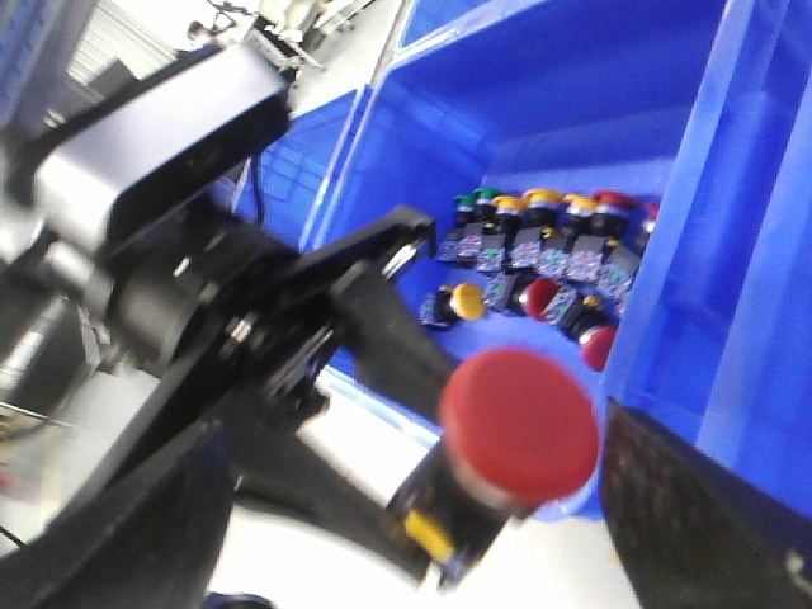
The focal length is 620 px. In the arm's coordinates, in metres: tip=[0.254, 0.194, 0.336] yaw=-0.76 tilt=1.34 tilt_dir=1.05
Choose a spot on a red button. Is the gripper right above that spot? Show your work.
Red button: pixel (517, 419)
Going straight down, the gripper lands at: (519, 519)
Gap right in the image ≈ 0.007 m
Gap up in the image ≈ 0.019 m
Image right, in the arm's axes = (cos(yaw), sin(yaw)) = (cos(-0.76), sin(-0.76)) = (0.725, -0.689)
Image up, in the arm's axes = (-sin(yaw), cos(yaw)) = (0.689, 0.725)
Move = gap right * image right + gap up * image up = 0.007 * (0.725, -0.689) + 0.019 * (0.689, 0.725) = (0.018, 0.009) m
Goal = tip + move = (0.254, 0.194) + (0.018, 0.009) = (0.272, 0.203) m
Distance to move = sqrt(0.018^2 + 0.009^2) = 0.02012 m
Lined up (within 0.02 m)? 0.02012 >= 0.02, so no
